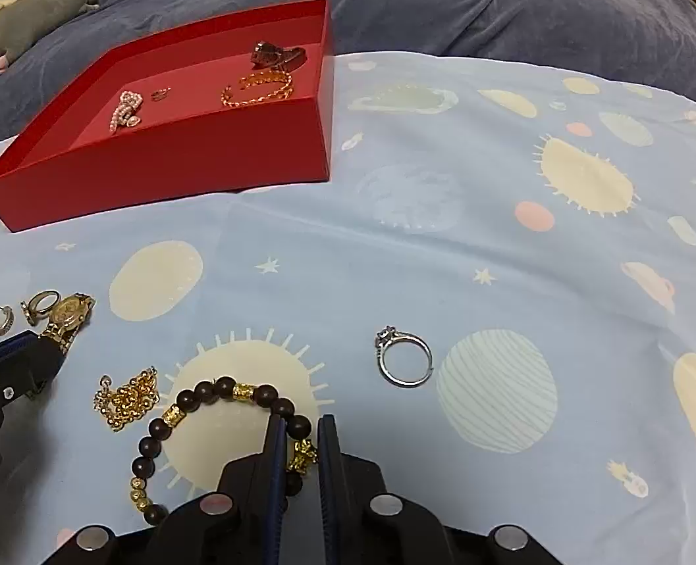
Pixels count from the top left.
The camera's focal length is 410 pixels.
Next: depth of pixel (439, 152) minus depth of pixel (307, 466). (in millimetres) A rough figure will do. Approx. 96 mm
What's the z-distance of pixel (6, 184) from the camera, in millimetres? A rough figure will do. Approx. 188 mm
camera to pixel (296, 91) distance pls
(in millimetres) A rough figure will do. Approx. 286 mm
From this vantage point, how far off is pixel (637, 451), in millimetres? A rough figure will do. Approx. 113 mm
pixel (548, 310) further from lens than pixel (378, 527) Yes
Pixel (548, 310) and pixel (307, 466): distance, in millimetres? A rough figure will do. Approx. 114 mm
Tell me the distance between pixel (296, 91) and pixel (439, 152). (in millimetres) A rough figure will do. Approx. 133 mm
